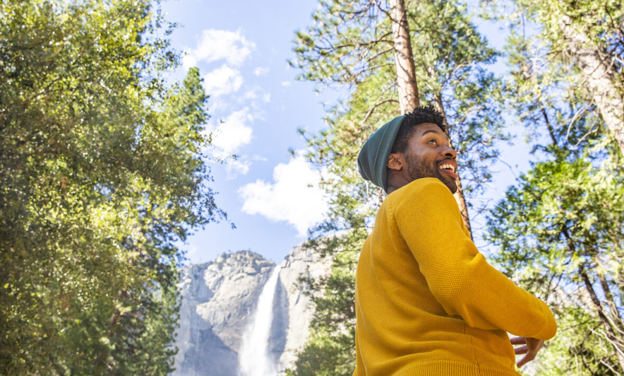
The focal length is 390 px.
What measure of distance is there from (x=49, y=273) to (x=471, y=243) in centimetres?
768

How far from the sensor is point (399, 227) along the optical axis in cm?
138

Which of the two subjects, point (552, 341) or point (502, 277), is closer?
point (502, 277)

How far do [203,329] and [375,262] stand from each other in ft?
281

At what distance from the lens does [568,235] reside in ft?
25.1

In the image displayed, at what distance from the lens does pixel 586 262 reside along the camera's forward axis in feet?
23.9

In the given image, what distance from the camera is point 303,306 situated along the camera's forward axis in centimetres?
7419

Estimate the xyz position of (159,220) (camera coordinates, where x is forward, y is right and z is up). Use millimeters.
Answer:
(17328, -6672, -1404)

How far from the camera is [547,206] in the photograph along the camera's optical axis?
7.48 meters

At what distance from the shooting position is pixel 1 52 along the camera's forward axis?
6.47m

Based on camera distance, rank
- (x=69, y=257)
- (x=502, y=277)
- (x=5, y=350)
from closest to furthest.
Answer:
(x=502, y=277) < (x=5, y=350) < (x=69, y=257)

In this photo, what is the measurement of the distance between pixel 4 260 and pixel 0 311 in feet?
2.48

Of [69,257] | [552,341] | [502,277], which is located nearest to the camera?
[502,277]

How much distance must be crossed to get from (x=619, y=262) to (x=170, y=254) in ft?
53.9

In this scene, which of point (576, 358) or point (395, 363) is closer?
point (395, 363)

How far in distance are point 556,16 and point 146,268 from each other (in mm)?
16512

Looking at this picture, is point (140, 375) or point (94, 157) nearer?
point (94, 157)

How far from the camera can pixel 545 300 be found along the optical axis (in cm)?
708

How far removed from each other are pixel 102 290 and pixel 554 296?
882cm

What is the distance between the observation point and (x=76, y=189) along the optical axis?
7.57 meters

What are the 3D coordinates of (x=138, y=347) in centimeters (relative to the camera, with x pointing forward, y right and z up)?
(1844, -809, -742)

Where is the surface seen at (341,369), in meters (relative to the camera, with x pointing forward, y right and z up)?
(15.52, 1.17, -7.12)

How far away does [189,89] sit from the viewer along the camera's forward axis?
19.1 metres
